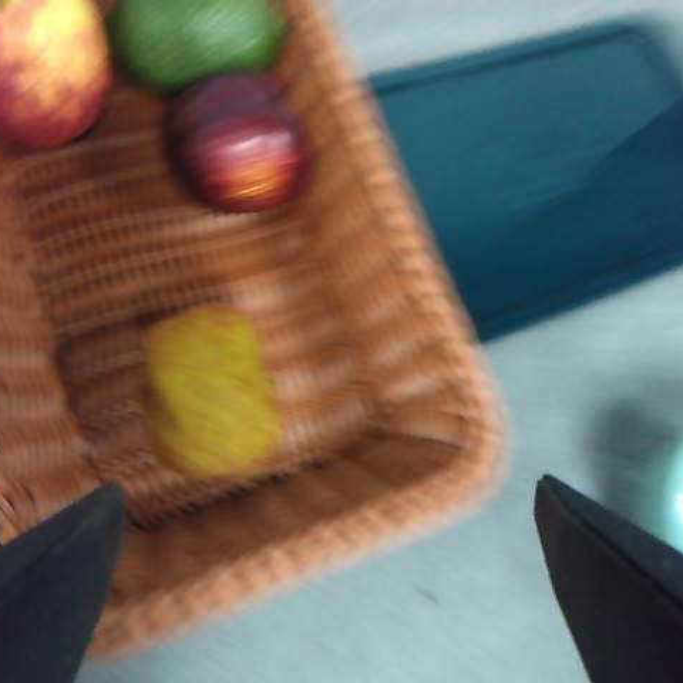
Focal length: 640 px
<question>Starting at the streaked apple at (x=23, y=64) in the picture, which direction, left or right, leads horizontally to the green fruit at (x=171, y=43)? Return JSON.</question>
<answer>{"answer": "right"}</answer>
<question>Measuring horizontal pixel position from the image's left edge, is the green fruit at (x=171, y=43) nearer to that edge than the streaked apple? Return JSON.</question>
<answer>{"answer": "no"}</answer>
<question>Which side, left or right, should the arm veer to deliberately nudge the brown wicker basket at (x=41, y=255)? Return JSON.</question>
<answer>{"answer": "left"}</answer>
